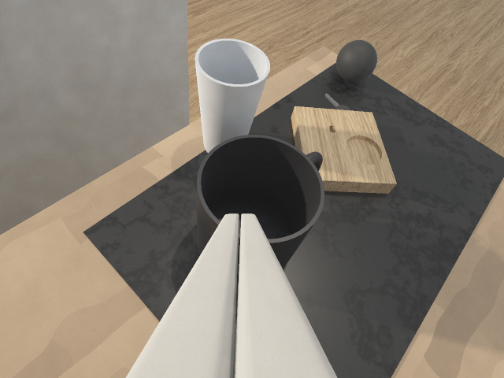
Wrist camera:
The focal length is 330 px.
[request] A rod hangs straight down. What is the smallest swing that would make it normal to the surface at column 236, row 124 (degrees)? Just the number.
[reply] 85
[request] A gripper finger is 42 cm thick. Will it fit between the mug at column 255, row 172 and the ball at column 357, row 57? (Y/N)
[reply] N.
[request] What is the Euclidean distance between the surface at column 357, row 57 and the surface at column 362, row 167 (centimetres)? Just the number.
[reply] 17
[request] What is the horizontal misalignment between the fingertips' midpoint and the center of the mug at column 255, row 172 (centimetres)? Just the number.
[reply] 7
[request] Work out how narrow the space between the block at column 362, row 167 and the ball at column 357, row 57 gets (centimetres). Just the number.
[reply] 7
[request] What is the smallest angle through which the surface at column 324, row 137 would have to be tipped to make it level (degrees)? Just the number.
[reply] 0
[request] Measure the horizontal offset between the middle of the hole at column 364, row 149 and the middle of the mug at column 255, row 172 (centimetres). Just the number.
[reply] 18
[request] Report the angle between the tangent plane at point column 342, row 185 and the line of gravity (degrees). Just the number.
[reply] 1
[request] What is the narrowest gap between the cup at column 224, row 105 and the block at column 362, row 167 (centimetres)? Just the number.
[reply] 6
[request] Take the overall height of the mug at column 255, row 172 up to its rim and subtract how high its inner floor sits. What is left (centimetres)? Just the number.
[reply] 9
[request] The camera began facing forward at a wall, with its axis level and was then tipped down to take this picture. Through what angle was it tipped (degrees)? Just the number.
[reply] 56
